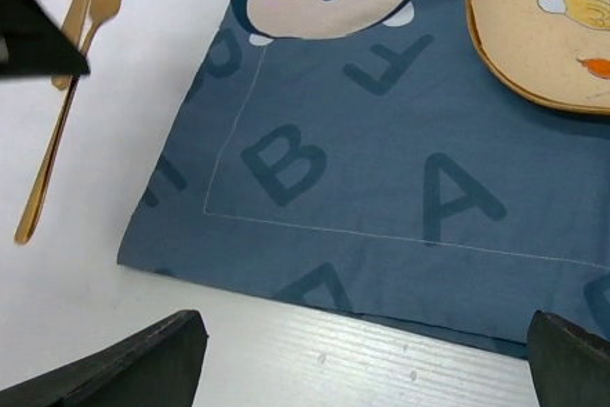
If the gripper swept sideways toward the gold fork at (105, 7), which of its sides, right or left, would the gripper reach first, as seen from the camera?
Right.
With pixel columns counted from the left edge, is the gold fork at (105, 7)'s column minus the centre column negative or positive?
Negative.
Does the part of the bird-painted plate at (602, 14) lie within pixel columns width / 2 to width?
Yes.
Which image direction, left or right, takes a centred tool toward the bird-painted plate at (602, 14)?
Right.
